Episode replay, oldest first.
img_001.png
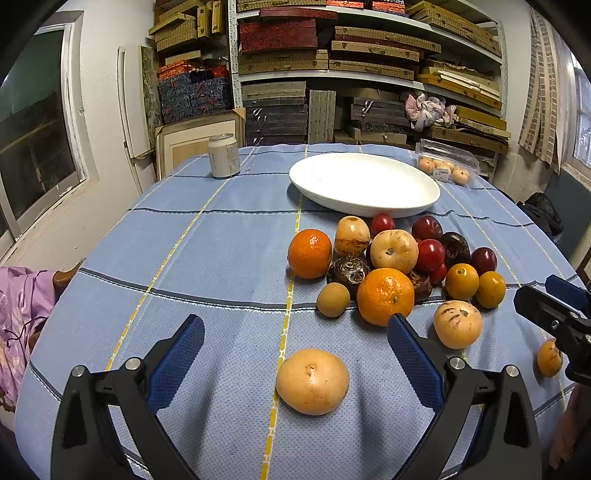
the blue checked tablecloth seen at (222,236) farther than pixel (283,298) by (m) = 0.078
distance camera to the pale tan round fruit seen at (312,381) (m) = 0.114
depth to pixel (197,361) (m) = 0.155
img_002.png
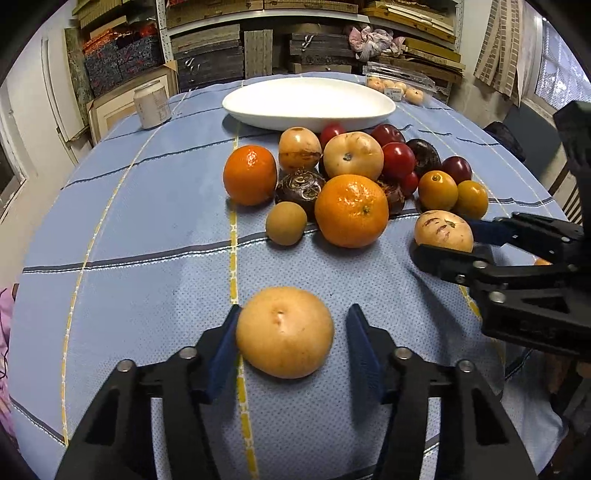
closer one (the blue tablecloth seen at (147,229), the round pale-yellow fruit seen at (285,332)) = round pale-yellow fruit
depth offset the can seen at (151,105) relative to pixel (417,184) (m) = 0.109
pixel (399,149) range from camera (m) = 0.152
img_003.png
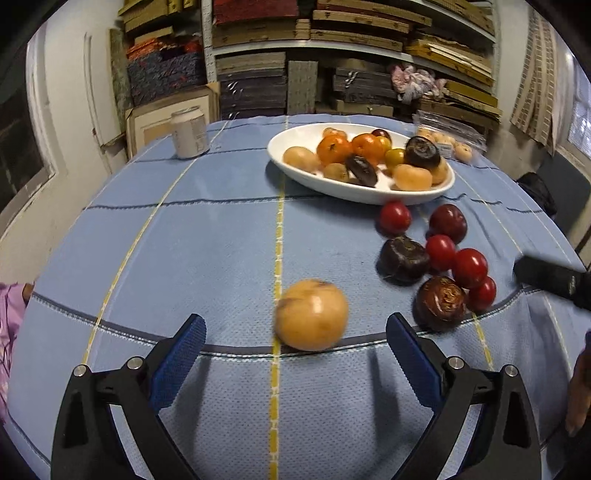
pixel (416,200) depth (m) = 0.200
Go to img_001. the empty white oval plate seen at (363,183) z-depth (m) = 0.397
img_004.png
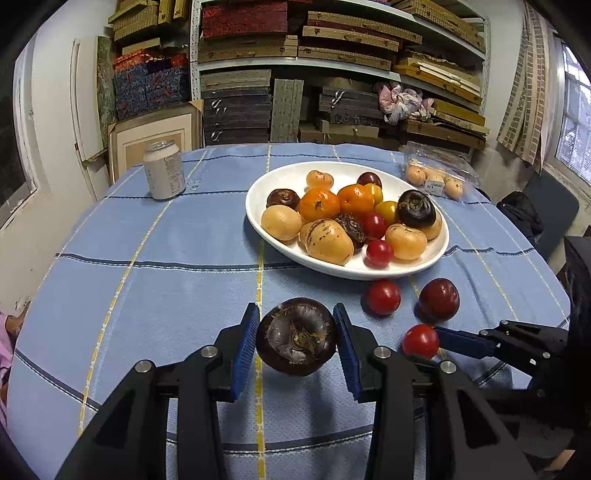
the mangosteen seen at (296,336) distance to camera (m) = 0.102
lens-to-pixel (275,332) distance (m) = 0.103
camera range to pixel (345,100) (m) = 1.069
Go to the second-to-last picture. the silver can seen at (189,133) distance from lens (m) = 0.318
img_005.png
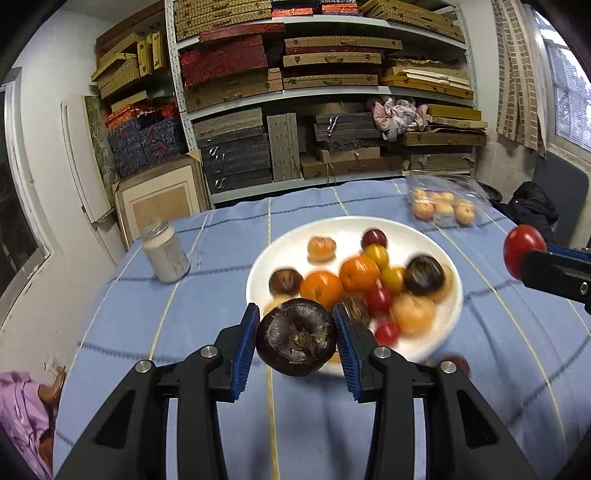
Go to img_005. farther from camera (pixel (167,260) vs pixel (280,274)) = pixel (167,260)
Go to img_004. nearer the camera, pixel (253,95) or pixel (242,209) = pixel (242,209)
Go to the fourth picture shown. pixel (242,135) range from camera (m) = 1.172
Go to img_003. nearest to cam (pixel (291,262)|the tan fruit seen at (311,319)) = tan fruit seen at (311,319)
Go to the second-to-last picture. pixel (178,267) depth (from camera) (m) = 0.220
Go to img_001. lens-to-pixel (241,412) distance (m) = 0.125
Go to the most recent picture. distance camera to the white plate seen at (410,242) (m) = 0.307
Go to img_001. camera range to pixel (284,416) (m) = 0.124
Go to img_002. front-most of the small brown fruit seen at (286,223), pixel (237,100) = small brown fruit seen at (286,223)
